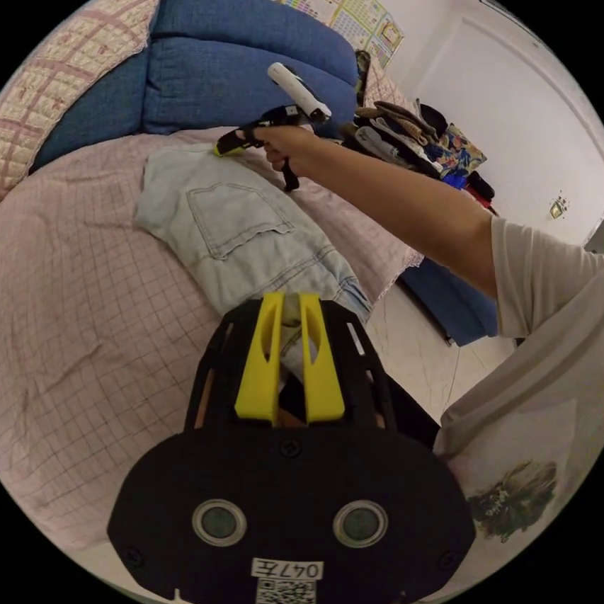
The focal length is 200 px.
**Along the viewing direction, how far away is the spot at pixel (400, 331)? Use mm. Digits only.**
3198

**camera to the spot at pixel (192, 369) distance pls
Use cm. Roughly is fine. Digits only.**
45

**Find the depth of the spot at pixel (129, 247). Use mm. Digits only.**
513

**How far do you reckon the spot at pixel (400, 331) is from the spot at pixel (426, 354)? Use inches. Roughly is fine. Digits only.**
31

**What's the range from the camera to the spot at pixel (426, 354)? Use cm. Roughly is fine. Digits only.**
325

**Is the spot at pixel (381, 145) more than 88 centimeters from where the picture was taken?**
yes

